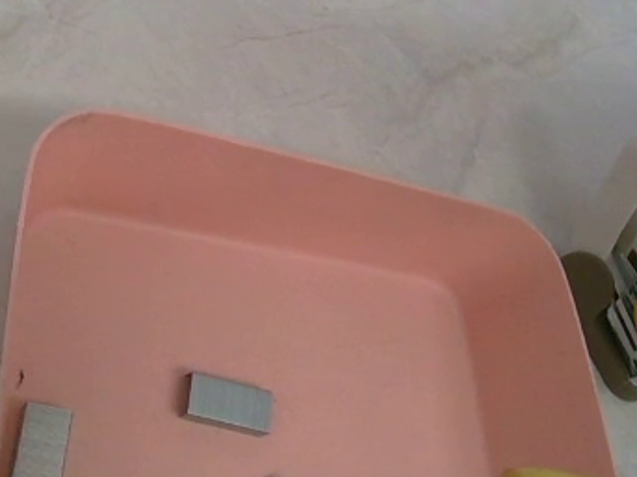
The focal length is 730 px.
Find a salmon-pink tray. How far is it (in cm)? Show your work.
Pixel: (251, 186)
Edges: (1, 388), (608, 439)
Apparent size = √((608 - 1)² + (439 - 388)²) = 609 px
Actual size ≈ 18.1 cm
Distance = focal length × actual size / apparent size = 730 × 18.1 / 609 = 21.7 cm
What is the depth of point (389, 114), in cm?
30.8
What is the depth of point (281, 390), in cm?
22.6
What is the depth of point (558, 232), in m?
0.326
